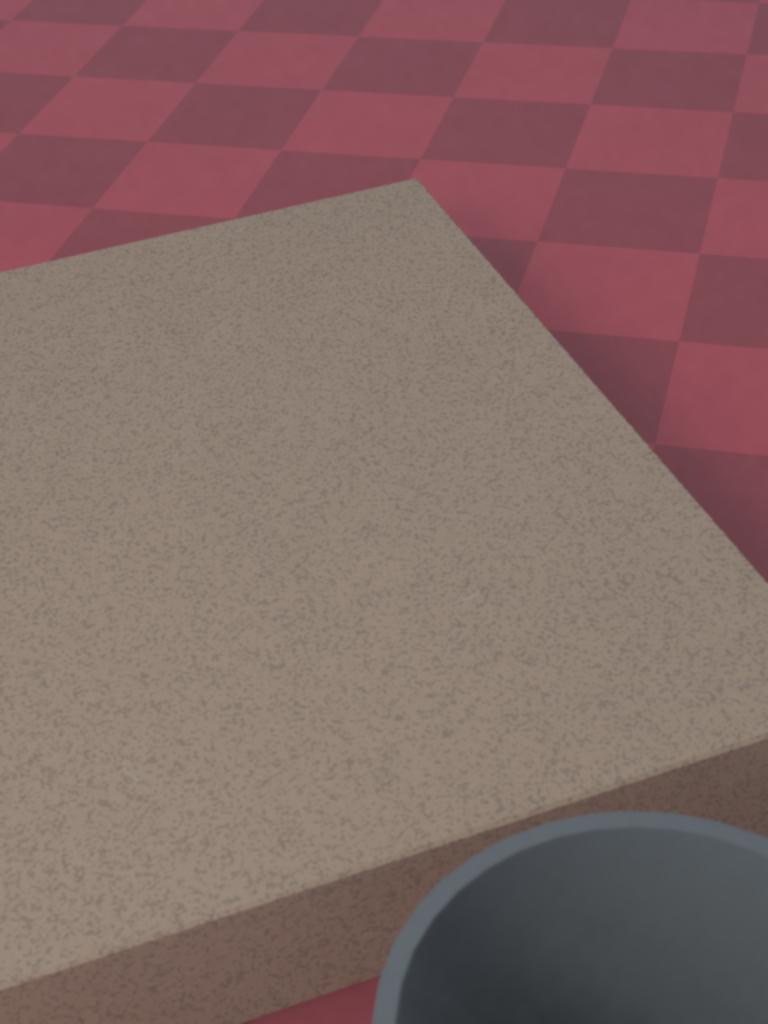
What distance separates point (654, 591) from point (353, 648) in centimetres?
6.5

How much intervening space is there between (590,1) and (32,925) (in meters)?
0.512

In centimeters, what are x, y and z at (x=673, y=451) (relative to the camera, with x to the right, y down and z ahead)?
(7.7, -1.6, 44.4)

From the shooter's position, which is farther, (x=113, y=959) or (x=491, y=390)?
(x=491, y=390)

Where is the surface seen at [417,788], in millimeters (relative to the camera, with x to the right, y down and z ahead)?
(6, 52, 312)

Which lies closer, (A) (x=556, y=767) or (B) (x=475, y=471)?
(A) (x=556, y=767)

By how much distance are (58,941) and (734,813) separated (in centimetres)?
13.2

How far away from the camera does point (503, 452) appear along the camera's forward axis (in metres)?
0.393

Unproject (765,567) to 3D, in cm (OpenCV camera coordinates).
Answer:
(9.2, 1.3, 40.5)

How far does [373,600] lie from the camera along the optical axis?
1.164 feet

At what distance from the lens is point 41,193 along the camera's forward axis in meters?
0.585

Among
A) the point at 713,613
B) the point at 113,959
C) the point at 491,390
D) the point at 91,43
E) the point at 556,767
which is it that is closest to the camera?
the point at 113,959

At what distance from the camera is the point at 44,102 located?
64.6 centimetres

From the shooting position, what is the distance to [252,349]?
436 millimetres

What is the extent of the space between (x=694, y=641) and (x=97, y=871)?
4.98 inches

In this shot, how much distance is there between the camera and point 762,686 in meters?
0.327

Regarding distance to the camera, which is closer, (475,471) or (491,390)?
(475,471)

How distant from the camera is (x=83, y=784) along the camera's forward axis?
31.8cm

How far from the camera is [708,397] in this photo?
46.2cm

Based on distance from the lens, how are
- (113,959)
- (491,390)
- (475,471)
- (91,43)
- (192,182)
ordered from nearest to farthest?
(113,959) < (475,471) < (491,390) < (192,182) < (91,43)

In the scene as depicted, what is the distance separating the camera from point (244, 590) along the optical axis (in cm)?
36.0

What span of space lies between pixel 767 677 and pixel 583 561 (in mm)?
50

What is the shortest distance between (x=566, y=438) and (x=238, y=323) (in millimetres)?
102
